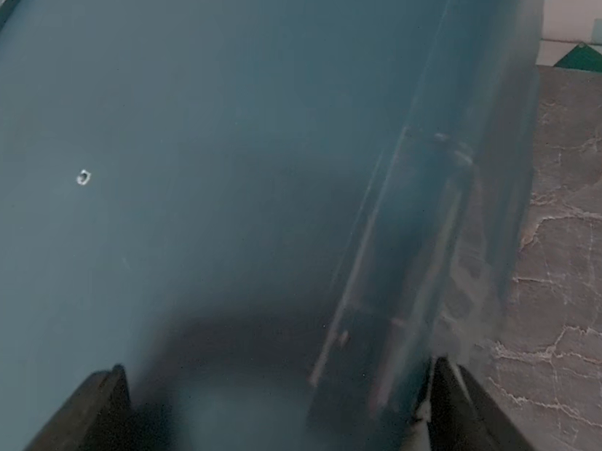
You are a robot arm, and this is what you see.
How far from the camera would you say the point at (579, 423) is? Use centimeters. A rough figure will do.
27 centimeters.

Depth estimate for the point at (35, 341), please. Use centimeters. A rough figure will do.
12 centimeters.

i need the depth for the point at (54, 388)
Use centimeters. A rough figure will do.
12 centimeters.

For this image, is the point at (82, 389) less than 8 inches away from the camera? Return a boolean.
True

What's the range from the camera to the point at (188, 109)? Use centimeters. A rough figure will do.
13 centimeters.

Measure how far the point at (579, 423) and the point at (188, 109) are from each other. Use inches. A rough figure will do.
10 inches.

